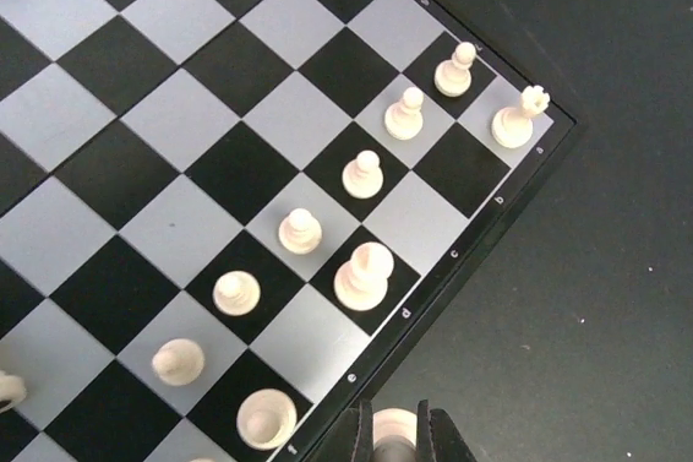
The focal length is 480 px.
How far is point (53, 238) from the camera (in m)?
0.17
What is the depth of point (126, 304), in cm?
16.8
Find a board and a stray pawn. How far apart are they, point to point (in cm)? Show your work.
Board: pixel (184, 107), depth ≈ 18.6 cm
Stray pawn: pixel (453, 72), depth ≈ 20.0 cm
Difference in the image plane ≈ 10.8 cm
Depth difference = 20.0 − 18.6 = 1.4 cm
Total distance = √(difference in the image plane² + depth difference²) = √(10.8² + 1.4²) = 10.9 cm
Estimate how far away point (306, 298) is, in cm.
18.0
